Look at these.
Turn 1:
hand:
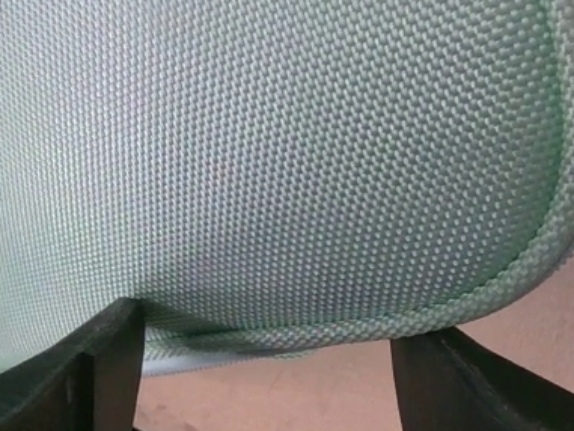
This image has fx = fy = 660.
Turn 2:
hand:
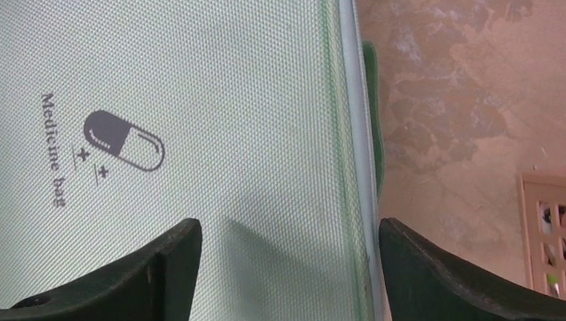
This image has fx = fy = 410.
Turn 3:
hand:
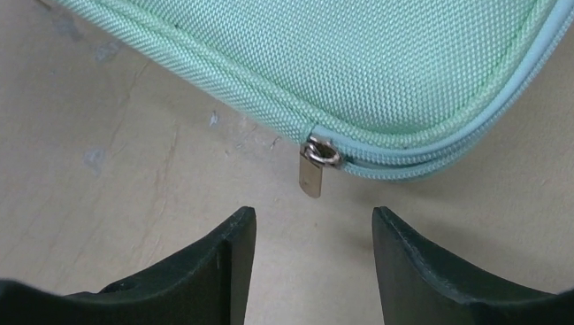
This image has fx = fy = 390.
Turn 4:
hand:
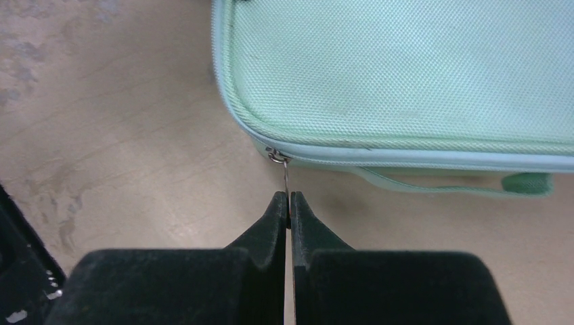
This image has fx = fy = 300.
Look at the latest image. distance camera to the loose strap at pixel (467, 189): 0.21m
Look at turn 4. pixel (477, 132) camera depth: 0.13m
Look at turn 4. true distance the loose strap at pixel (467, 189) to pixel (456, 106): 0.11m
